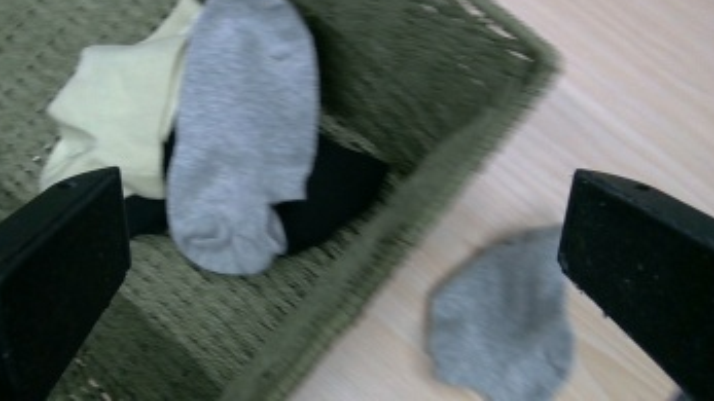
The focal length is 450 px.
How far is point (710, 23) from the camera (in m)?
0.276
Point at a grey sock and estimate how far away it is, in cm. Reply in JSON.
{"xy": [241, 161], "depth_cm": 23.8}
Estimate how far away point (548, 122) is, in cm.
27.4
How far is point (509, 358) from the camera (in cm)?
26.0
